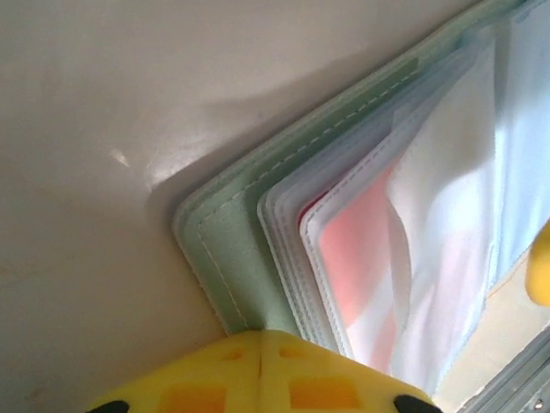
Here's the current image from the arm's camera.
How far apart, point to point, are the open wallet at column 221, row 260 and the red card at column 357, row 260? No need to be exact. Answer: ~1 inch
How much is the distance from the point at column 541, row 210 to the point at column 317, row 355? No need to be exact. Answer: ~5 inches
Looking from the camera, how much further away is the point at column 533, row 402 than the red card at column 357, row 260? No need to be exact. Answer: ~10 inches
